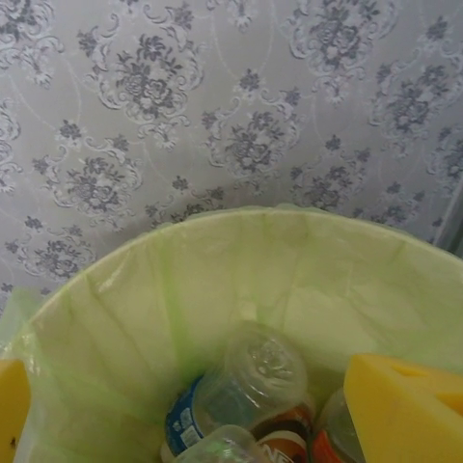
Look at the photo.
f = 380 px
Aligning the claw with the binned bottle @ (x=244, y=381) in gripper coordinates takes 5 centimetres right and 16 centimetres down.
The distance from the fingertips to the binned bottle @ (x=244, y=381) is 22 centimetres.
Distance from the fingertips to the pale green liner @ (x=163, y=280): 14 centimetres.
